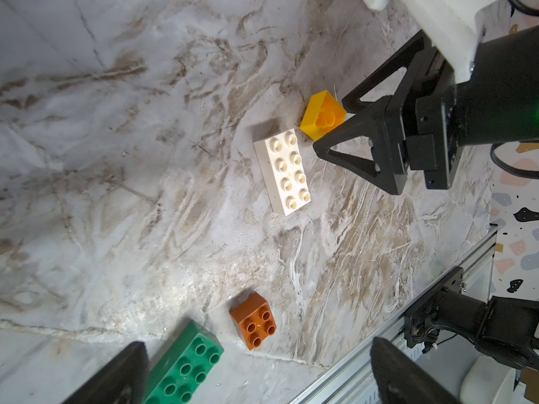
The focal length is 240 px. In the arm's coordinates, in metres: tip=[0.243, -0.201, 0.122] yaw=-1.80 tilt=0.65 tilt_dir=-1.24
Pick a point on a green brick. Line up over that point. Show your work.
Green brick: at (177, 375)
Spot straight below the gripper: (183, 268)
Gap right in the image ≈ -0.012 m
Gap up in the image ≈ -0.073 m
Image right, in the arm's axes = (cos(yaw), sin(yaw)) = (cos(-1.80), sin(-1.80)) = (-0.227, -0.974)
Image up, in the arm's axes = (-sin(yaw), cos(yaw)) = (0.974, -0.227)
Move = gap right × image right + gap up × image up = -0.012 × (-0.227, -0.974) + (-0.073) × (0.974, -0.227) = (-0.068, 0.028) m
Goal = tip + move = (0.243, -0.201) + (-0.068, 0.028) = (0.175, -0.173) m
Length of the move = √((-0.068)² + 0.028²) = 0.074 m
Lined up already (within 0.02 m)? 0.074 ≥ 0.02, so no
